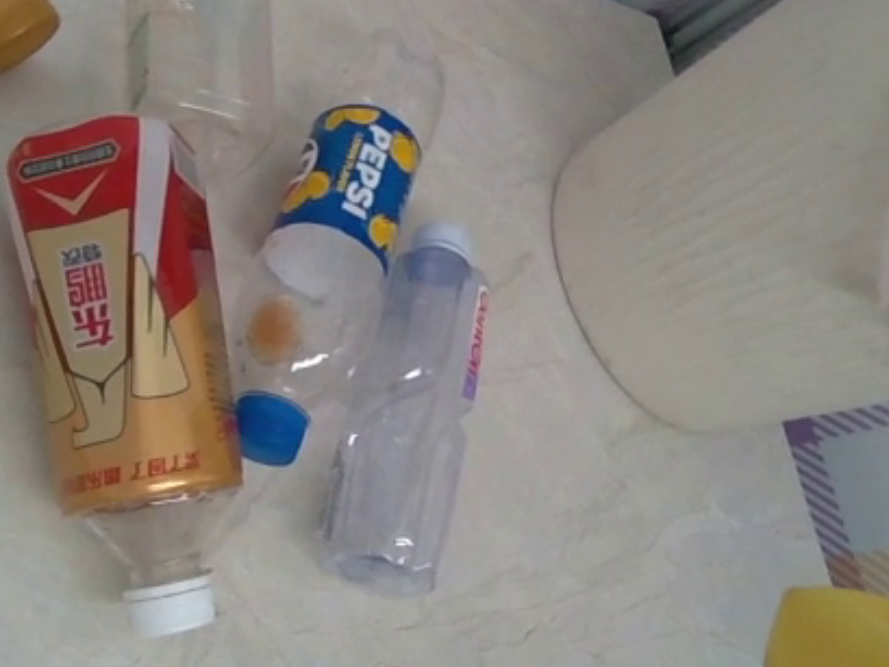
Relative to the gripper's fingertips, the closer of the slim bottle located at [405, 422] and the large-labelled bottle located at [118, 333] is the large-labelled bottle.
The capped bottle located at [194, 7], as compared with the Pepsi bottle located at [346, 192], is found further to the left in the image.
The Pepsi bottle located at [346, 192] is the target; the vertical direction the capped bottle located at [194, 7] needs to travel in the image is down.
